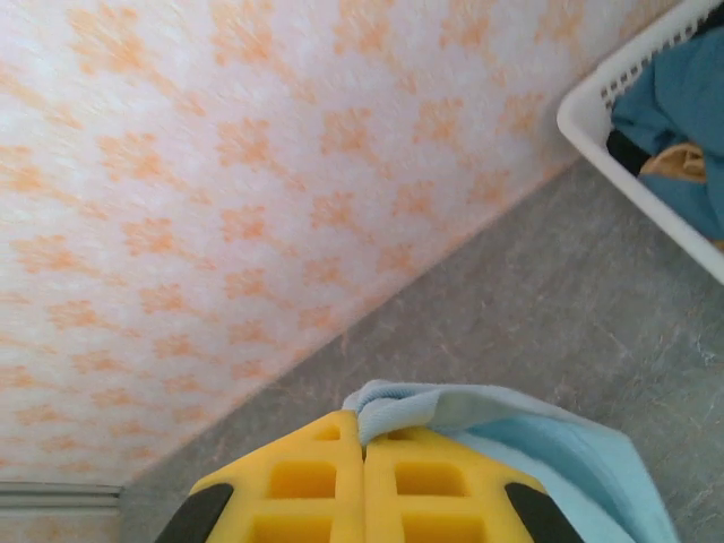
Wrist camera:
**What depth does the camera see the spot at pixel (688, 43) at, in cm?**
38.0 cm

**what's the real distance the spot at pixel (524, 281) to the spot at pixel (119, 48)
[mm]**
430 mm

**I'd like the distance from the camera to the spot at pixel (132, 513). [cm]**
75.1 cm

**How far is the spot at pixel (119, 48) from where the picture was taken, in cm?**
31.4 cm

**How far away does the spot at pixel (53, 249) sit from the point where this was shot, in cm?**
41.8 cm

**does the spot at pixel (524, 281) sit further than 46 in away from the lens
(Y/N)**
N

